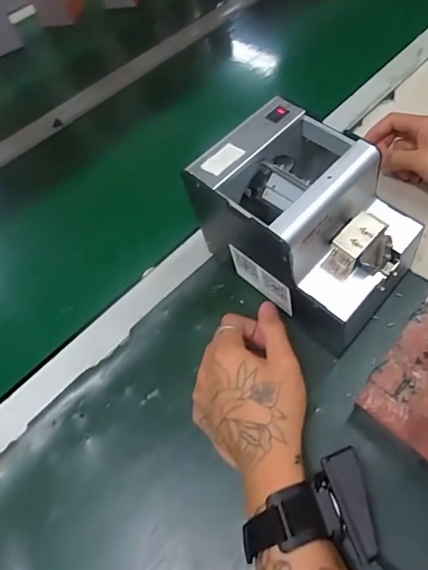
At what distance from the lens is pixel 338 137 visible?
0.37 metres

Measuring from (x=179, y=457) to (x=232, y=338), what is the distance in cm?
11.9

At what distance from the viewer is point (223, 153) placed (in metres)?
0.38

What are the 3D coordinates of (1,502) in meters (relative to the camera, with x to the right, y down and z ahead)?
(-0.165, 0.169, 0.430)

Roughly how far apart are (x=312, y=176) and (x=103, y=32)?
0.62 m

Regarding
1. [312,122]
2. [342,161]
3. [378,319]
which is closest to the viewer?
[342,161]

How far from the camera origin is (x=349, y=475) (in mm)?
356

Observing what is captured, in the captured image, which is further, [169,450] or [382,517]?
[169,450]

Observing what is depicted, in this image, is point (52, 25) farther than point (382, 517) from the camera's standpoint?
Yes

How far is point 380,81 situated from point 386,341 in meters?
0.38

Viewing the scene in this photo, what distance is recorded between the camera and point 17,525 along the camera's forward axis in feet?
1.39

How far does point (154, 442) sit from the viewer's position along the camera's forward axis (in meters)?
0.44

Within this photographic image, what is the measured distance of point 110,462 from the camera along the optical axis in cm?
43.6

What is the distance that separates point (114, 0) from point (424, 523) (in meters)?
0.91

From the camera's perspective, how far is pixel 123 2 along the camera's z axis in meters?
0.81

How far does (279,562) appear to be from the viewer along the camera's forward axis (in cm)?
32.3

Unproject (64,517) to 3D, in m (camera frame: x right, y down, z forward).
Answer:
(-0.114, 0.181, 0.424)

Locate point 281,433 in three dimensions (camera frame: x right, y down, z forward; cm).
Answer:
(5.4, 10.7, 35.7)

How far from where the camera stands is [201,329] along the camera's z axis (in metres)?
0.47

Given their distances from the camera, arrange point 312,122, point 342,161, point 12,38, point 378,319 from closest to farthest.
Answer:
1. point 342,161
2. point 312,122
3. point 378,319
4. point 12,38

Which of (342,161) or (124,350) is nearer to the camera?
(342,161)

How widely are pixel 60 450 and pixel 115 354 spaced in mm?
88

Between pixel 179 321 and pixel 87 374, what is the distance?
0.308ft
